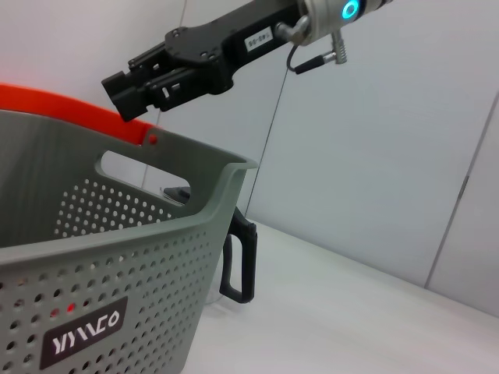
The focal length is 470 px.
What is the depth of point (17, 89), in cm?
44.4
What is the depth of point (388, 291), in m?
0.783
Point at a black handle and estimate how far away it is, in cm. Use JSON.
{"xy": [242, 229], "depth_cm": 51.5}
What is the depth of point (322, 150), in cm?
92.4
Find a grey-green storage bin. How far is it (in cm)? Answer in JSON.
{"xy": [107, 265], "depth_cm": 24.5}
